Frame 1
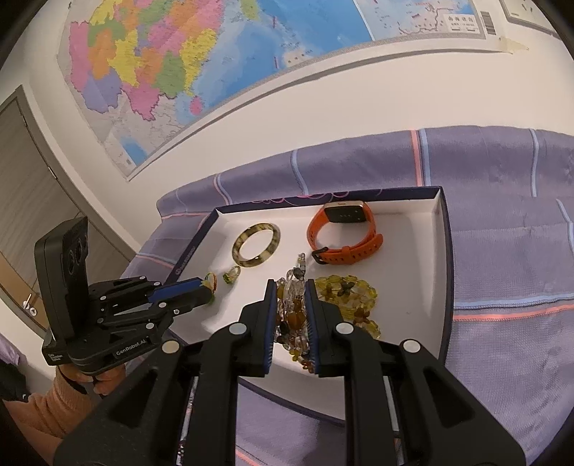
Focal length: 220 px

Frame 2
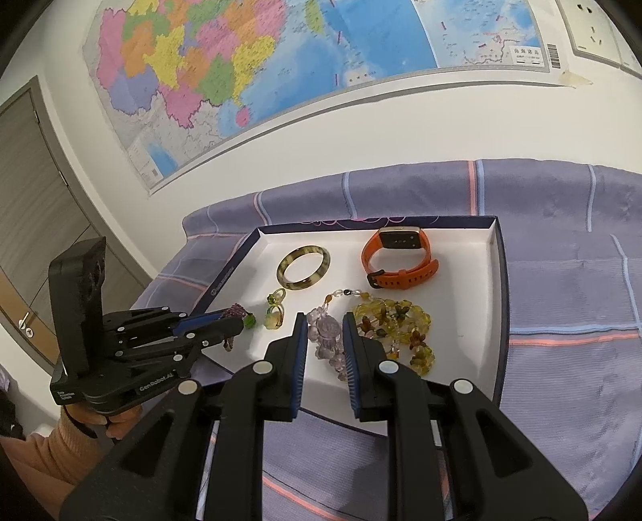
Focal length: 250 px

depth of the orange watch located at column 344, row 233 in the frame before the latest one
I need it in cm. 21.2 cm.
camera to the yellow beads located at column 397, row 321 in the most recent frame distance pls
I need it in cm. 17.5 cm.
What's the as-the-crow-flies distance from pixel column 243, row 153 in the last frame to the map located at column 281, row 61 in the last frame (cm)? 18.2 cm.
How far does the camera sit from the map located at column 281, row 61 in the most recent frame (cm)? 23.2 cm.
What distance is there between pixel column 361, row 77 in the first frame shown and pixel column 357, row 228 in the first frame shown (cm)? 17.1 cm.
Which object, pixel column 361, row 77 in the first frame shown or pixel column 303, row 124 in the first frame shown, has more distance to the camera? Pixel column 303, row 124 in the first frame shown.
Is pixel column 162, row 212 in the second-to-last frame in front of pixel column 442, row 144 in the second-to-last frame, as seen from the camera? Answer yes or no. No.
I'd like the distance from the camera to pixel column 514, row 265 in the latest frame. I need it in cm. 17.1 cm.
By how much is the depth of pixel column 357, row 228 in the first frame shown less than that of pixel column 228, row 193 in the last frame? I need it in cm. 26.1 cm.
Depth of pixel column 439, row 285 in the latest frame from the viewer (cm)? 19.3 cm.
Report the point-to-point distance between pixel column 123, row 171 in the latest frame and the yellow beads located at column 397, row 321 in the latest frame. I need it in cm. 93.2 cm.
